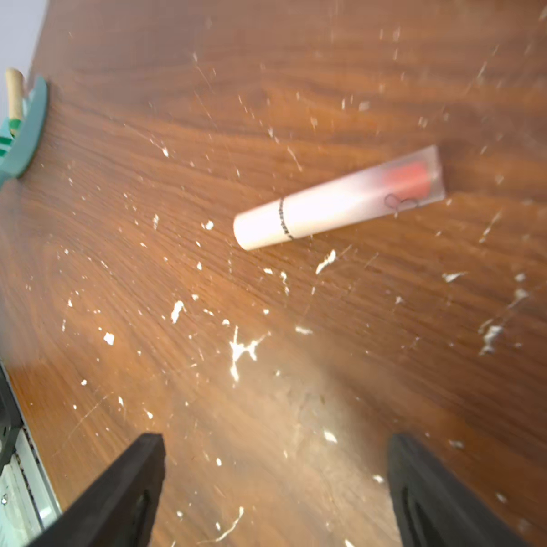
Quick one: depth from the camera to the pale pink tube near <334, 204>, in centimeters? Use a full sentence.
In camera coordinates, the pale pink tube near <334, 204> has a depth of 13.0 centimeters.
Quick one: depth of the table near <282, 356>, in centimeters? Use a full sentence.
In camera coordinates, the table near <282, 356> has a depth of 15.2 centimeters.
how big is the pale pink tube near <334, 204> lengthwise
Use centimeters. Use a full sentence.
Measured end to end, the pale pink tube near <334, 204> is approximately 9.5 centimeters.
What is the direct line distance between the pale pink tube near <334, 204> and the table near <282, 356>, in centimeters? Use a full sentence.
A string stretched from the pale pink tube near <334, 204> to the table near <282, 356> would measure 7.2 centimeters.
